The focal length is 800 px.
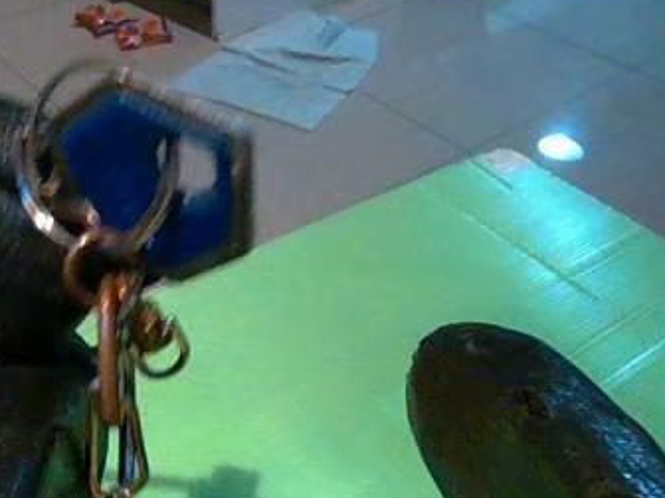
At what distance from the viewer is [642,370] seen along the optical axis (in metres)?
0.402

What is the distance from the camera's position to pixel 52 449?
0.068m

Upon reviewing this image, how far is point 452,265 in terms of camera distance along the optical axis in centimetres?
44.8

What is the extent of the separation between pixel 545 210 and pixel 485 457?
42.7 centimetres

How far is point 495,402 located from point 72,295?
49mm

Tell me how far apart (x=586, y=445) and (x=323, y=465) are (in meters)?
0.271

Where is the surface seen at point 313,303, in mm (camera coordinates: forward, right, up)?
(411, -11, -29)

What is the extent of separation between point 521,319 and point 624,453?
35.5 cm

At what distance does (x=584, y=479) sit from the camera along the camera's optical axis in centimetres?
7.1

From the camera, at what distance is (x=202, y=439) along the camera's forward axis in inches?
13.18

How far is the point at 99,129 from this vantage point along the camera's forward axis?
91 mm

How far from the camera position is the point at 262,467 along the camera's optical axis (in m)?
0.328

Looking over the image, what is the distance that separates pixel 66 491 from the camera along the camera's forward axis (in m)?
0.072

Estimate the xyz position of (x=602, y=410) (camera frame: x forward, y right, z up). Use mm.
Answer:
(80, 26, -16)

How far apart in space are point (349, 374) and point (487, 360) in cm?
29.0

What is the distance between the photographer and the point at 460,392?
92mm

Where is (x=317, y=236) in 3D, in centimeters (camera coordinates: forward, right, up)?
(45.5, -1.0, 0.6)

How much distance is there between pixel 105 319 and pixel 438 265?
36.8 centimetres
